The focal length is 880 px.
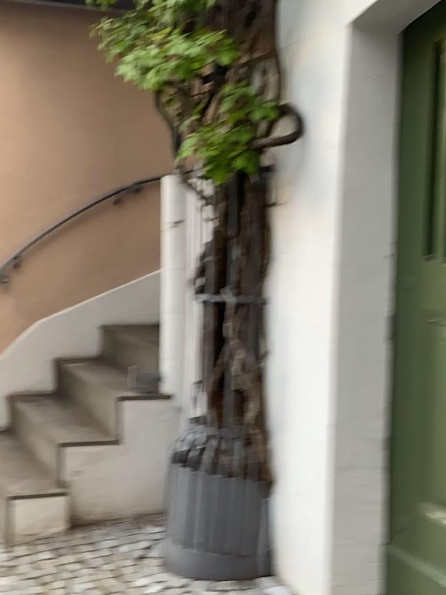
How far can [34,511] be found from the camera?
361 centimetres

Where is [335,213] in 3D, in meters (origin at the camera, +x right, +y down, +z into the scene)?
(0.36, -0.27, 2.85)

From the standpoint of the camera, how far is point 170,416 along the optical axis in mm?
3992

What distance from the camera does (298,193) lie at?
3.07m

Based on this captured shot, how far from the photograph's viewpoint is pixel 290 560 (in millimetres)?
3040

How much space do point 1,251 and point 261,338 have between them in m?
2.09

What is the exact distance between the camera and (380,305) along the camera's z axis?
9.24 feet

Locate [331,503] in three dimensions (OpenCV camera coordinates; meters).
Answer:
(0.34, 0.66, 2.91)

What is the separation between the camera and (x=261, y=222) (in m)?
3.30

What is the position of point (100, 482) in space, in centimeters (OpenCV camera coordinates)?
(-53, 79, 382)

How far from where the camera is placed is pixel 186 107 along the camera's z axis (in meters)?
3.78

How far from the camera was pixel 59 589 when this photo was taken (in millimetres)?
3086

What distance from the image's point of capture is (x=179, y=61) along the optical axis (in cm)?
314
